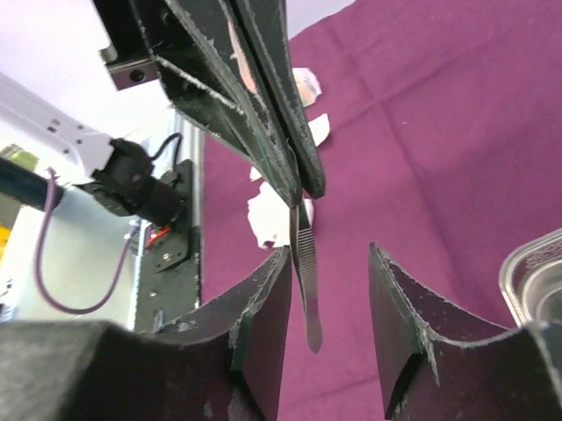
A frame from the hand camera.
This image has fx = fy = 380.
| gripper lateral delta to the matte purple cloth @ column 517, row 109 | Right: 19cm. |
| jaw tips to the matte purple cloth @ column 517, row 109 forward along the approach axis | 24cm. |
